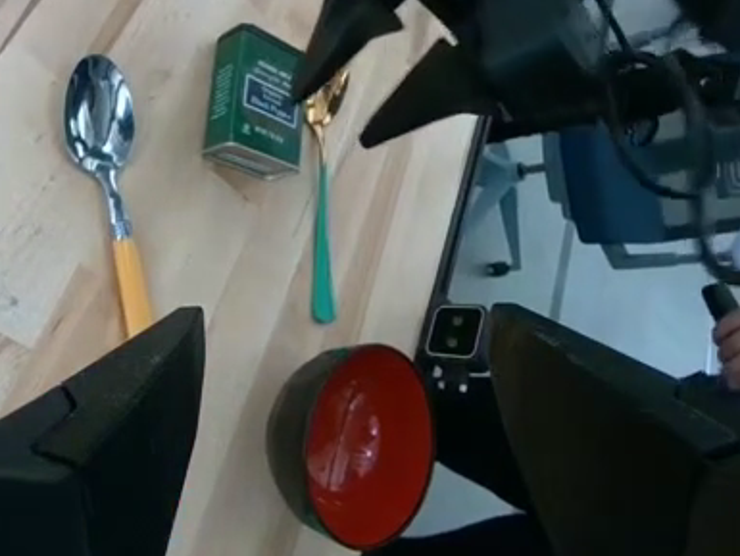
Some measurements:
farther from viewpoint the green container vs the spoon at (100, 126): The green container
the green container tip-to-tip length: 8.8 centimetres
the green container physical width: 5.8 centimetres
